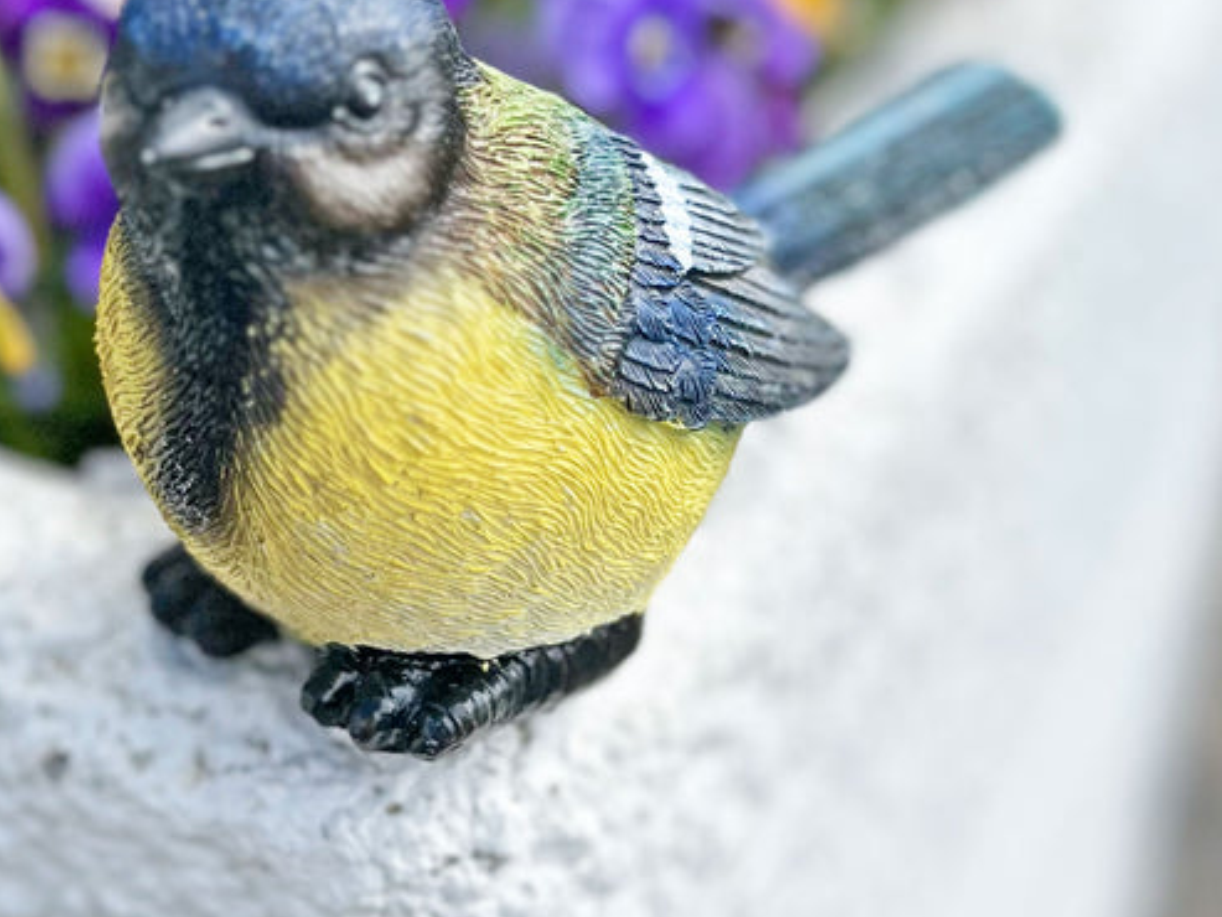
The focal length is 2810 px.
> Give an estimate of the distance between the spot at pixel (868, 439) and the bird figurine at (447, 323). (Unit: cm) Digits only.
15.4
> Give an estimate of the distance between the spot at pixel (581, 826) and the spot at pixel (283, 442). (Unit: cm) Digits only.
8.2
> Say the depth of the bird figurine at (447, 323). (Unit: cm) Digits only.
27.1
